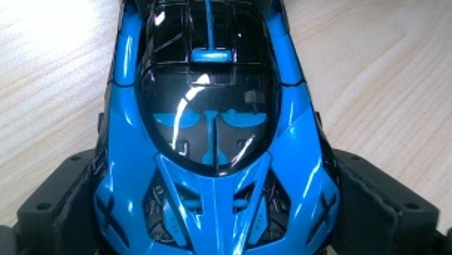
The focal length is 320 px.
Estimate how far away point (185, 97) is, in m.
0.09
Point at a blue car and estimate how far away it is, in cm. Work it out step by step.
Pixel: (216, 175)
Edge pixels: (98, 142), (326, 142)
Apparent size = 326 - 98 = 228 px
Actual size: about 5.8 cm
Depth = focal length * actual size / apparent size = 320 * 5.8 / 228 = 8.1 cm
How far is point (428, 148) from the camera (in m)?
0.12
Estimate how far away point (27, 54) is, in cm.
14.2
